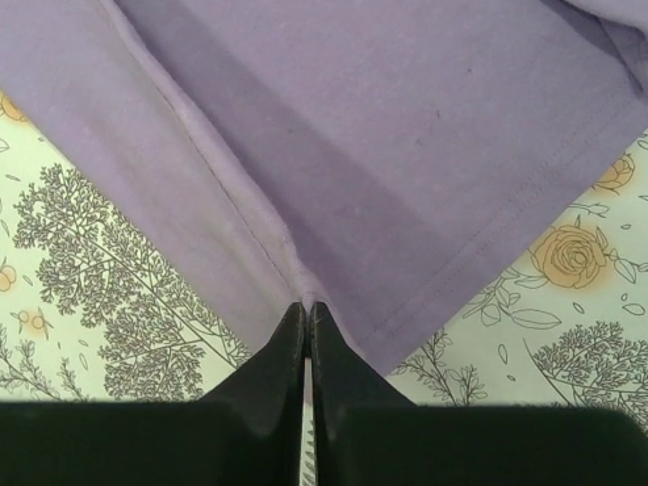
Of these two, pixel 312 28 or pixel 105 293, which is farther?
pixel 105 293

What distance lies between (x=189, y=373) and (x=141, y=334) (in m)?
0.03

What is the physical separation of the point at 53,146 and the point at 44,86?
1.19 inches

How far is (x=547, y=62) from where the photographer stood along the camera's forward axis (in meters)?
0.22

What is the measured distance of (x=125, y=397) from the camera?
0.26 m

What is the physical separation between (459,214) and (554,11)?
9.4 cm

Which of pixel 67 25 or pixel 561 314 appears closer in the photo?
pixel 561 314

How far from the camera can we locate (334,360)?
10.0cm

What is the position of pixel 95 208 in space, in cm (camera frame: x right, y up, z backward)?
(-11.6, 1.8, -25.9)

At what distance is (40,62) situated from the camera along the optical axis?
249 millimetres

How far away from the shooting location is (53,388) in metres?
0.27

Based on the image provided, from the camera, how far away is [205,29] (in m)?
0.24

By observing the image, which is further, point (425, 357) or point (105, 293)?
point (105, 293)

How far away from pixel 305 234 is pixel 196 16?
117 mm

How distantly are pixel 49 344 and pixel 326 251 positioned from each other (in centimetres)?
15.6

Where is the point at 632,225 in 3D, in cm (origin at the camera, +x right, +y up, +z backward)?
(13.0, 0.7, -21.8)

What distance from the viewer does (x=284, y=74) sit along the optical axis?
0.784 feet

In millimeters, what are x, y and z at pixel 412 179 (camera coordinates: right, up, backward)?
(39, 28, -231)

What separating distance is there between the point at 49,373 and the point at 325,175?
17.9 centimetres

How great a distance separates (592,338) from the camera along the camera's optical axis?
0.729ft

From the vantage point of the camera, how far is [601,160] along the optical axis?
216mm
